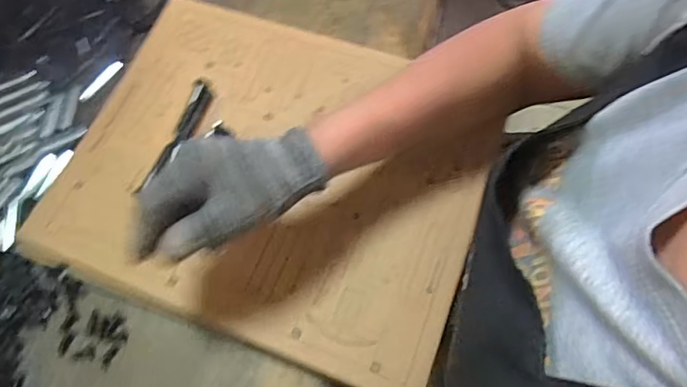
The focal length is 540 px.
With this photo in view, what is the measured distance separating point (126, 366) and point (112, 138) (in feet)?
0.68

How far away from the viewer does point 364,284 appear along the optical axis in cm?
44.2

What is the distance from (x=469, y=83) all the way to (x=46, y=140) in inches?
15.65

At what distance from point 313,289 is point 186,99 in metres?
0.22

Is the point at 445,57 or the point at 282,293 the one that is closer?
the point at 445,57

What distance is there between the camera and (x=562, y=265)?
0.26 meters

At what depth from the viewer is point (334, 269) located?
1.472ft

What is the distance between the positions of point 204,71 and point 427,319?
0.31 m

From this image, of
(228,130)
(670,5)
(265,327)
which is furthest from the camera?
(228,130)

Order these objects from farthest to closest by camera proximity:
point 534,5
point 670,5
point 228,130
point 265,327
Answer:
point 228,130, point 265,327, point 534,5, point 670,5

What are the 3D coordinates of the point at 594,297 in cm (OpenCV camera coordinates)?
(10.8, 4.5, 23.8)

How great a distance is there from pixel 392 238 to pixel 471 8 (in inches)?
35.56

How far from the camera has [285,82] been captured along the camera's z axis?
51.3 centimetres

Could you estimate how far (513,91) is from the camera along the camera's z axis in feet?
1.35

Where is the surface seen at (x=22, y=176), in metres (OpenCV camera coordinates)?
(-0.303, -0.016, 0.493)

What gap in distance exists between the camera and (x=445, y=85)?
0.39 m

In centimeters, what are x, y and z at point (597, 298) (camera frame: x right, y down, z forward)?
(10.9, 4.5, 23.7)

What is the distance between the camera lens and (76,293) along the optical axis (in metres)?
0.46

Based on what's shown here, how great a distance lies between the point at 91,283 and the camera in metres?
0.45

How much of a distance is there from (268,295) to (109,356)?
142 millimetres

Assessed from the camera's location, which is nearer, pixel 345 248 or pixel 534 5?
pixel 534 5

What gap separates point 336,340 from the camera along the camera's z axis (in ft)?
1.38
